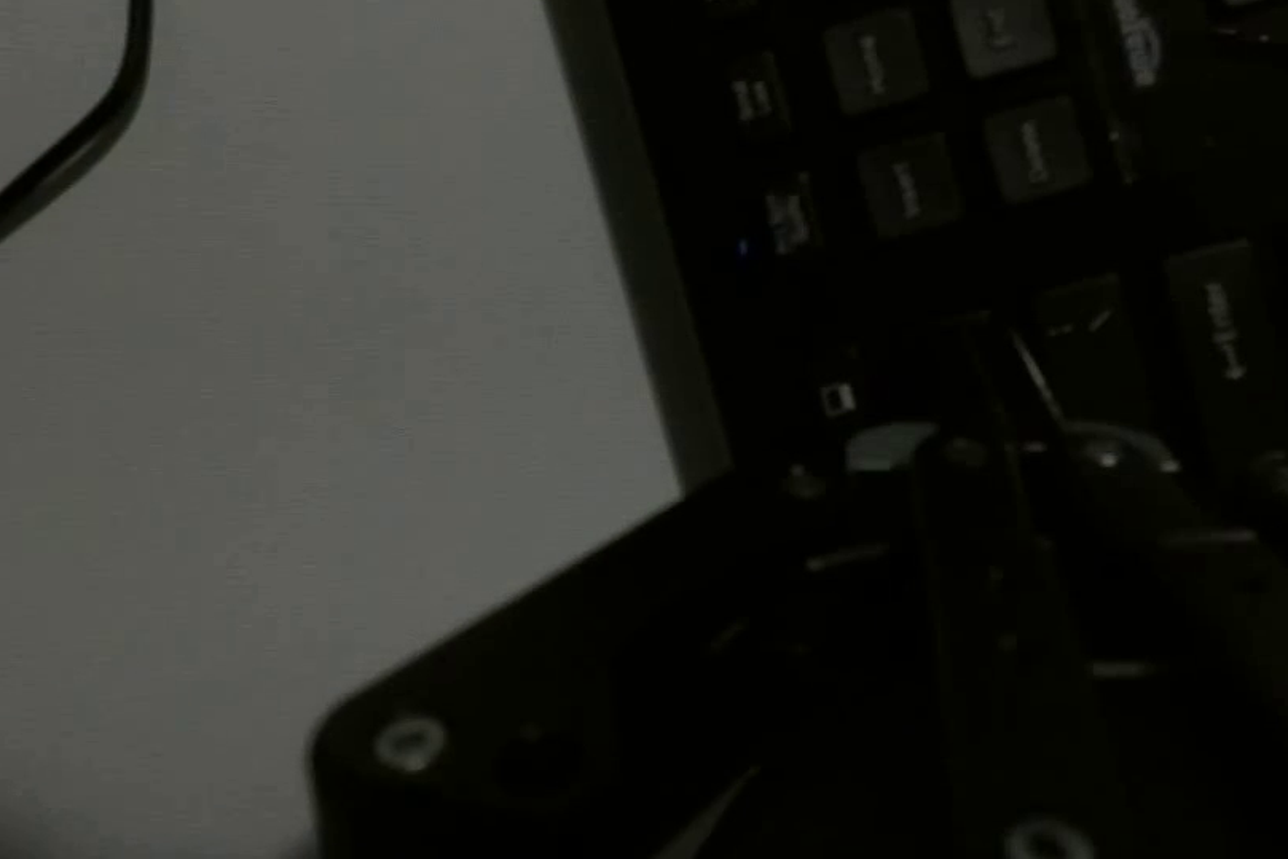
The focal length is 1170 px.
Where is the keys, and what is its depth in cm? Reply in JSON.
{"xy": [1036, 149], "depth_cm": 17.3}
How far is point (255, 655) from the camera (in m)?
0.216
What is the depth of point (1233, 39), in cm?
17.0
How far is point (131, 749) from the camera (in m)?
0.222
